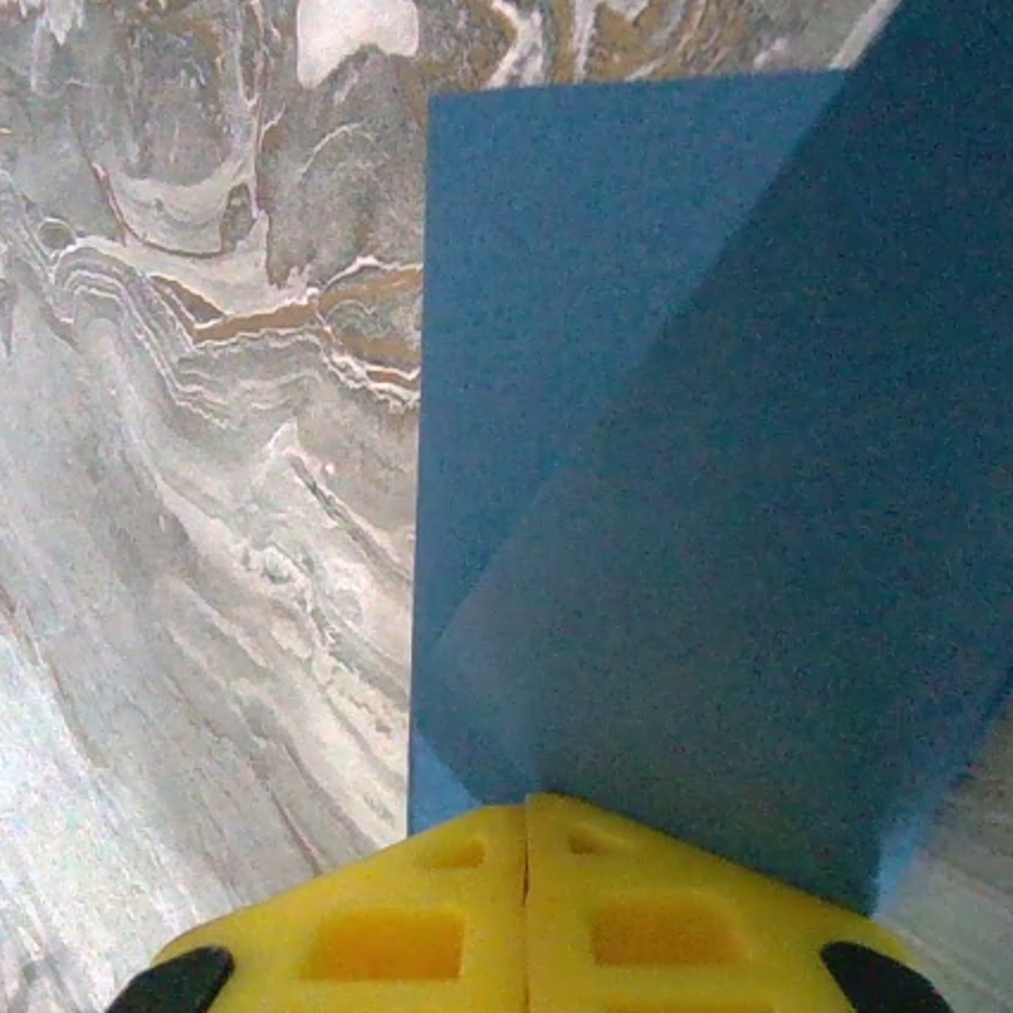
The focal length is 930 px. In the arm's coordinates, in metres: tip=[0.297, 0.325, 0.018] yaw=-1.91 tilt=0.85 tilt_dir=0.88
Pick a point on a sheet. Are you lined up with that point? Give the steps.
Sheet: at (826, 472)
Spot straight below the gripper: (549, 836)
Gap right in the image ≈ 0.030 m
Gap up in the image ≈ 0.041 m
Image right, in the arm's axes = (cos(yaw), sin(yaw)) = (cos(-1.91), sin(-1.91)) = (-0.333, -0.943)
Image up, in the arm's axes = (-sin(yaw), cos(yaw)) = (0.943, -0.333)
Move = gap right × image right + gap up × image up = 0.030 × (-0.333, -0.943) + 0.041 × (0.943, -0.333) = (0.029, -0.042) m
Goal = tip + move = (0.297, 0.325) + (0.029, -0.042) = (0.326, 0.283) m
Length of the move = √(0.029² + (-0.042)²) = 0.051 m
Lined up (within 0.02 m)? 0.051 ≥ 0.02, so no
